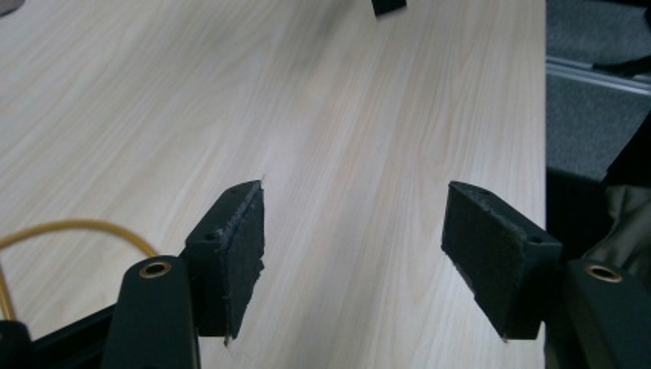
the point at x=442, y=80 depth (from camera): 269 mm
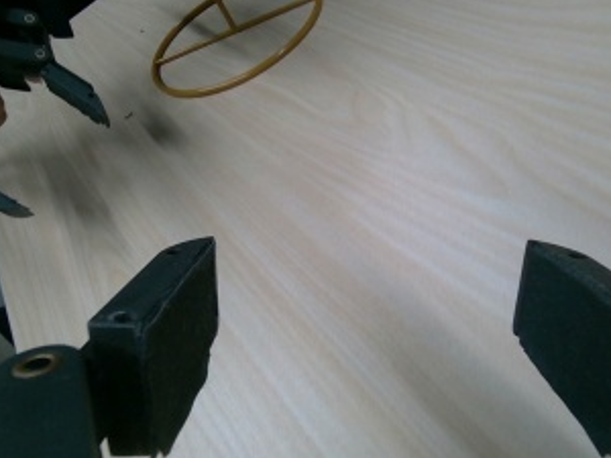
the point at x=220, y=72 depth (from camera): 348 mm
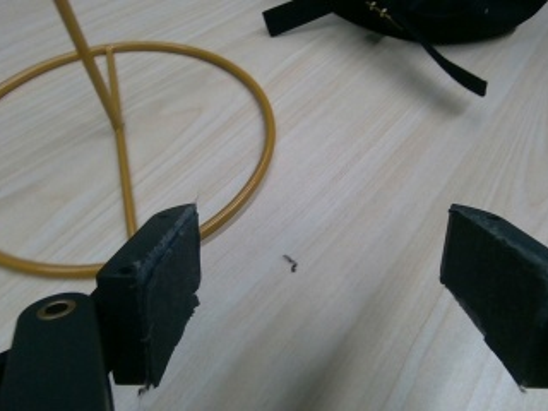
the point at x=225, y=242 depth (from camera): 161 mm
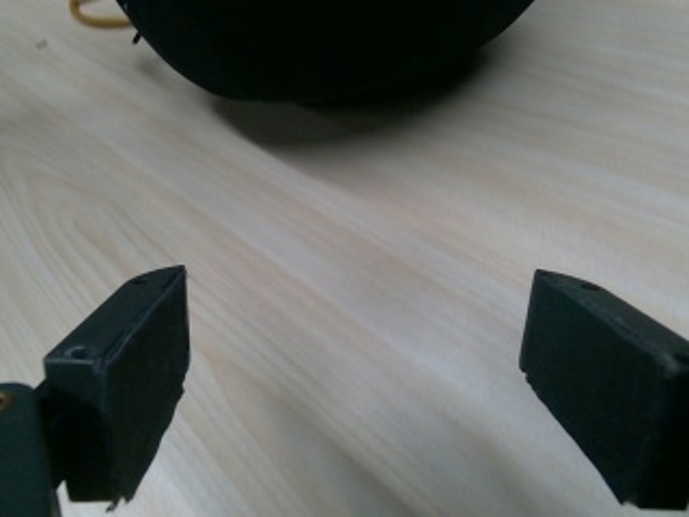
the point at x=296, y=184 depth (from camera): 191 mm
